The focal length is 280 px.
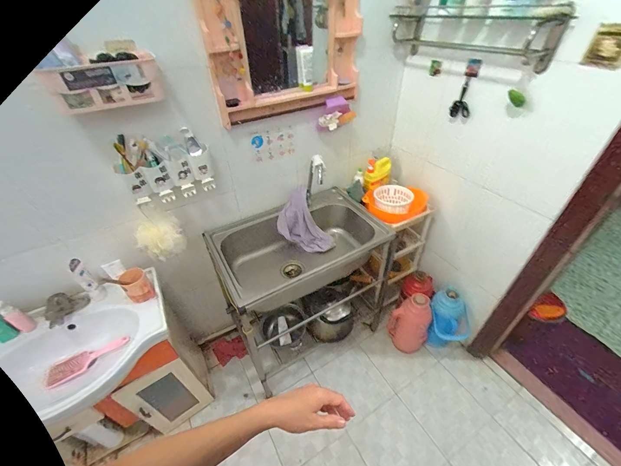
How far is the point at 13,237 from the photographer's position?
851 mm

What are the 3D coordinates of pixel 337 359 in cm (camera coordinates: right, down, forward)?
(14.0, 66.5, 144.8)

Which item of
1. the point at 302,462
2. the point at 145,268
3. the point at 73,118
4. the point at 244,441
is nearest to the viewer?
the point at 244,441

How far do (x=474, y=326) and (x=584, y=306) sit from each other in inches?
37.42

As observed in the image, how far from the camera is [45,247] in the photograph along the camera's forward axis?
34.07 inches

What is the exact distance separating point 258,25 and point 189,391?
1347 mm

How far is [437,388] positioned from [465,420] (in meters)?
0.153

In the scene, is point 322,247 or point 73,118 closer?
point 73,118

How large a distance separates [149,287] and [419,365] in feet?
4.296

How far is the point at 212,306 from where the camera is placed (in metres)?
1.428

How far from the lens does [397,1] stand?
1103mm

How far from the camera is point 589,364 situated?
1.359 metres

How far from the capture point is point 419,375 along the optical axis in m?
1.385

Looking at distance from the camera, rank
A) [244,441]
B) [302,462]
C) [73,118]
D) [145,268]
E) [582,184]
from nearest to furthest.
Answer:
1. [244,441]
2. [73,118]
3. [582,184]
4. [145,268]
5. [302,462]

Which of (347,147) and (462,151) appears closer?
(462,151)

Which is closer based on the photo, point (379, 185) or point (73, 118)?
point (73, 118)

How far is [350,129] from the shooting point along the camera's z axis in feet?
4.461

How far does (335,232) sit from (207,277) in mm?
652

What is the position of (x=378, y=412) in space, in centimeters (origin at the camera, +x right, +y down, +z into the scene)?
(32.1, 84.5, 129.5)

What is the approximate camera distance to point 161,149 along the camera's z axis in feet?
2.912

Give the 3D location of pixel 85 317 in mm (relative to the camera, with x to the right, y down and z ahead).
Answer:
(-778, 293, 952)

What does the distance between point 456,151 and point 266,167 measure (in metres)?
0.831

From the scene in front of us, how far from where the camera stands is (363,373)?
1.389m
